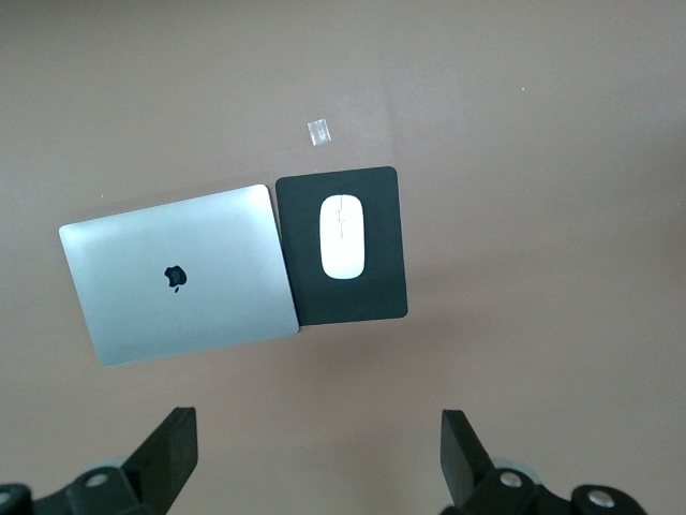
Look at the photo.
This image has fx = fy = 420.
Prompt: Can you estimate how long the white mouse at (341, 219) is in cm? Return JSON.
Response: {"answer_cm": 11.1}

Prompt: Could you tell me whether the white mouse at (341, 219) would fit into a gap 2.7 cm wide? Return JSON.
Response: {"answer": false}

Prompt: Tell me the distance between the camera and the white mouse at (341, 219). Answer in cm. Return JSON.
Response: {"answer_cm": 55.6}

